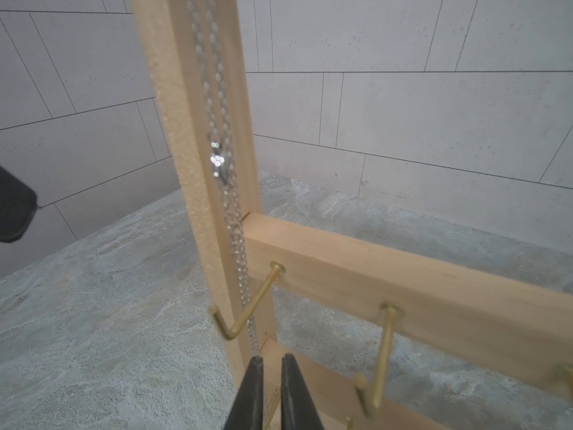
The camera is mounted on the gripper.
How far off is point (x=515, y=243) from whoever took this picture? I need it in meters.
0.363
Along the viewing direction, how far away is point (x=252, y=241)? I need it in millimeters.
90
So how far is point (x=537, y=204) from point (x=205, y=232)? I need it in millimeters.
456
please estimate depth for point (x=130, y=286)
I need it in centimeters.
31.7
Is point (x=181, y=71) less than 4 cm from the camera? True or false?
False.
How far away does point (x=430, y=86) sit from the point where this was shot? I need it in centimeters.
37.4
